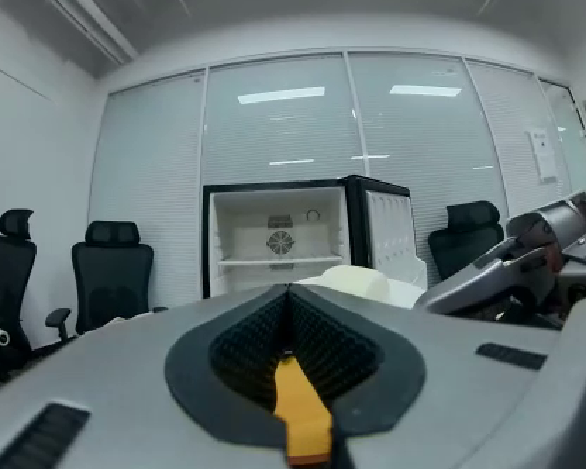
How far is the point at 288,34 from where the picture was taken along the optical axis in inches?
47.64

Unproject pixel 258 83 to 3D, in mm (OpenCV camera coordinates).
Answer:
(-246, -1055, 1239)

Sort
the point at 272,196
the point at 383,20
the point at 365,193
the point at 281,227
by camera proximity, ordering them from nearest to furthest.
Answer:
the point at 365,193 → the point at 272,196 → the point at 281,227 → the point at 383,20

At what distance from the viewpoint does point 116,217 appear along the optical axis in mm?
1283

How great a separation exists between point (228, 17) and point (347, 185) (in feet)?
6.678

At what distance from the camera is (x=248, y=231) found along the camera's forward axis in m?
0.752

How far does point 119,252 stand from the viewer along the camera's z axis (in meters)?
1.093

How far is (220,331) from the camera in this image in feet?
0.236

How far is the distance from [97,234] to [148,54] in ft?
5.527

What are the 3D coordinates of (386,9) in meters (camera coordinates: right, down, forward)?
(0.909, -1.989, 1.158)

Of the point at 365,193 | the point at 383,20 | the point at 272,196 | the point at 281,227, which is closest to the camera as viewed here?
the point at 365,193

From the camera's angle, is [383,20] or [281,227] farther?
[383,20]

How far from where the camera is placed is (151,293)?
1.268 metres

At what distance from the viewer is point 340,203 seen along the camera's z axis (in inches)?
22.45

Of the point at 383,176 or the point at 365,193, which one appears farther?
the point at 383,176

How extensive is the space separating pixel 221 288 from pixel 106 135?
70.10 inches

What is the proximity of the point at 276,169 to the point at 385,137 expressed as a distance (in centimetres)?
73.2

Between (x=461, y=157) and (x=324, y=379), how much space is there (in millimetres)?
1680

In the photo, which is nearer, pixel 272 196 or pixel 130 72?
pixel 272 196

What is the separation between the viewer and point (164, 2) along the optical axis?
112.2 cm

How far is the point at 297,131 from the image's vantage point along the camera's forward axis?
48.30 inches

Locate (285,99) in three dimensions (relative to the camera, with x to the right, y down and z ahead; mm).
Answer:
(-49, -902, 1230)

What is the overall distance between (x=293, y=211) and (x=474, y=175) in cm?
135.1
